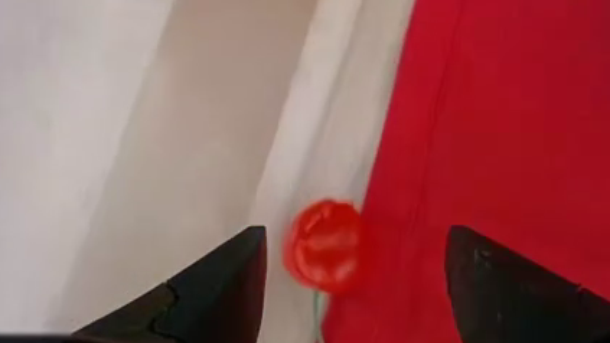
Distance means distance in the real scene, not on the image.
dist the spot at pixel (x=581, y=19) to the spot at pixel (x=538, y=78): 1.0 inches
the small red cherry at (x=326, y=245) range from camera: 4.8 inches
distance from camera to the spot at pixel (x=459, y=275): 3.7 inches
